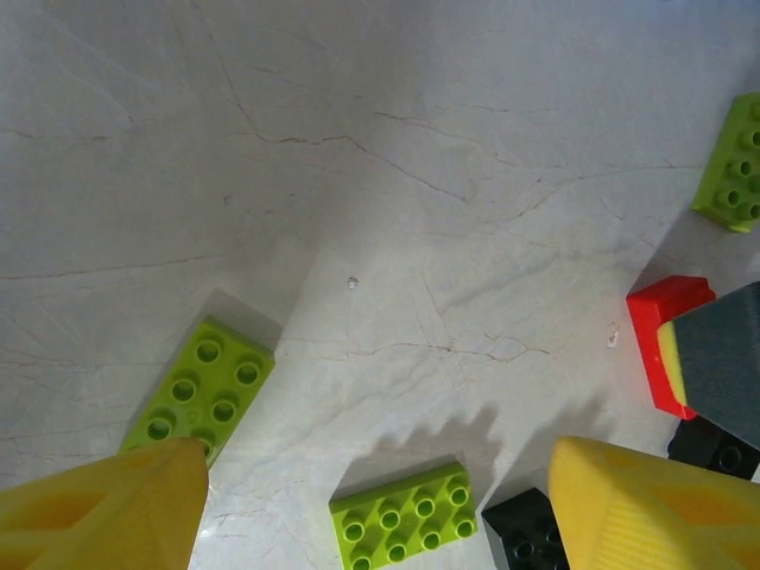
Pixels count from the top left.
<question>Sweeping a vertical line from the image's left edge toward its right, would it reach the green brick at (727, 198) before the studs-up black cube at (520, 525)?
[a] yes
[b] no</question>
<answer>[b]</answer>
<question>After a left-right flip of the picture, where would the green brick at (727, 198) sit relative to the studs-up black cube at (520, 525): left or right?
[a] right
[b] left</question>
<answer>[b]</answer>
<question>Treated as a south-up map, would the studs-up black cube at (520, 525) lie to the south of the green brick at (727, 198)?
[a] no
[b] yes</question>
<answer>[a]</answer>
<question>Working up from the photo's lower edge, would the studs-up black cube at (520, 525) be met sooner than the green brick at (727, 198)?
[a] yes
[b] no</question>
<answer>[a]</answer>
